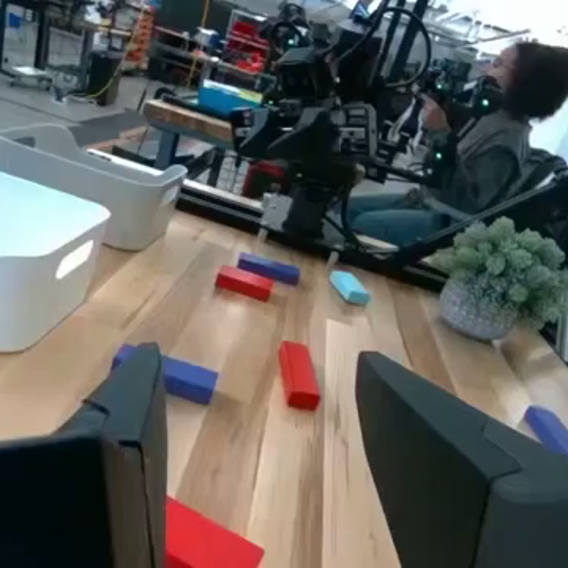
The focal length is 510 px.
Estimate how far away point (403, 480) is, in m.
0.078
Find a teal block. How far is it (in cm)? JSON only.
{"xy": [347, 284], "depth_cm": 63.5}
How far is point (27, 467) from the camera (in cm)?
4.1
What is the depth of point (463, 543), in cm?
6.2
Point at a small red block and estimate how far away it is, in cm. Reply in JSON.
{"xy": [235, 278], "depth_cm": 55.7}
